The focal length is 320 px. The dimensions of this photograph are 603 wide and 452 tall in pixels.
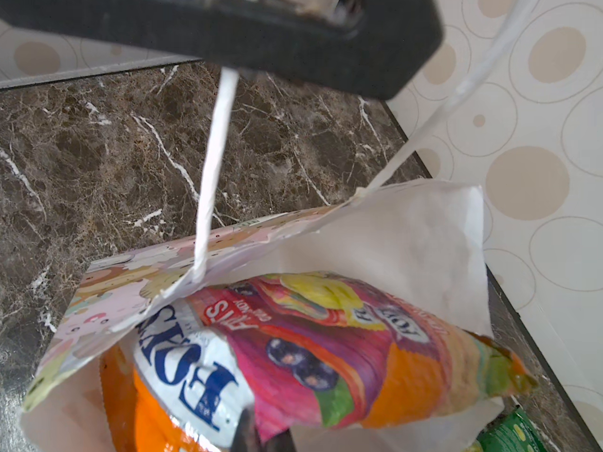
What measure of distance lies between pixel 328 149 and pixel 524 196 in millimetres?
299

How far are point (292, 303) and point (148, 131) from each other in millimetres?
412

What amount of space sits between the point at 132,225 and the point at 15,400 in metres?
0.204

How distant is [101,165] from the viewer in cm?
39.5

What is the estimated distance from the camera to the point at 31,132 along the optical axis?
37.7 centimetres

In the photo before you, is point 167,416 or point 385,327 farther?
point 385,327

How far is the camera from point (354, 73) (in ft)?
0.216

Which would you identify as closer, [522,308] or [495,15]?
[495,15]

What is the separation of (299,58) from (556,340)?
653 millimetres

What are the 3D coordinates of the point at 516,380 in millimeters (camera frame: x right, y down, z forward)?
(78, 54, 125)

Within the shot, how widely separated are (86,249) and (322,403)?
373 mm

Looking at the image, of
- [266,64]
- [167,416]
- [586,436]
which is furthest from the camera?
[586,436]

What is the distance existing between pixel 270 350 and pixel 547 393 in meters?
0.584

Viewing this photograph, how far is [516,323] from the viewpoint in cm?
54.0

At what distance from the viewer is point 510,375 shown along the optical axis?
12.5 centimetres

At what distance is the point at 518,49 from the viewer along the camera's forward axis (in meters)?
0.483

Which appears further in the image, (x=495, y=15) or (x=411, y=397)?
(x=495, y=15)

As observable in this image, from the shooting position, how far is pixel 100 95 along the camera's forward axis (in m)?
0.433

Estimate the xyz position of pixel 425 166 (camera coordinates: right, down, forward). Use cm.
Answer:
(22.7, -10.2, 63.9)

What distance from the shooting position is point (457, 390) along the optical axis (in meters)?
0.113

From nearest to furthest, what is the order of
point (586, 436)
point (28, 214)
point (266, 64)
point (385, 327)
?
1. point (266, 64)
2. point (385, 327)
3. point (28, 214)
4. point (586, 436)

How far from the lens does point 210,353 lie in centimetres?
9.3

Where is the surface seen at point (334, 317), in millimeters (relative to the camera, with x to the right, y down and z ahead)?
(11, 32, 119)
